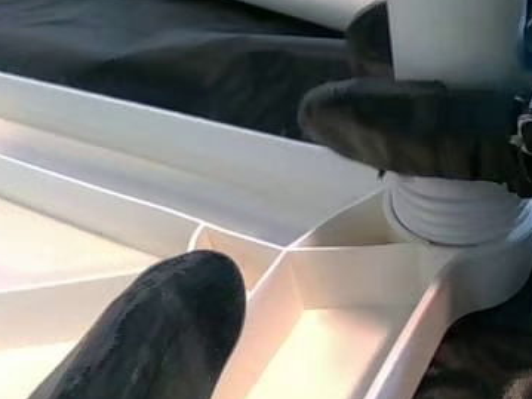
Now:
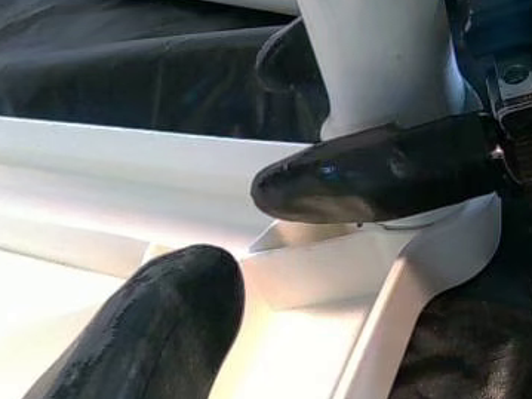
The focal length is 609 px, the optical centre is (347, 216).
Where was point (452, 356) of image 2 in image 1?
[470, 374]
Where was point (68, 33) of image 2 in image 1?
[126, 18]
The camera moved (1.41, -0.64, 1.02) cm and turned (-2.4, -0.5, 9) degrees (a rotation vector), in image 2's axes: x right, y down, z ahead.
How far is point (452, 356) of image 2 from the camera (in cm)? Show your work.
Same point in image 1: (470, 374)
Lens distortion: small
Corrected for the turn = (470, 374) rotated by (2.4, 0.5, -9) degrees = (495, 326)
Shift in x = 495 - 452 = 43 px
Pixels from centre = 495 - 347 = 148 px
Depth = (focal length · move right - pixels from centre · move ahead) / shift = (609 · 1.41 - 148 · 1.02) / 43 = (858.69 - 150.96) / 43 = 707.73 / 43 = 16.5 cm
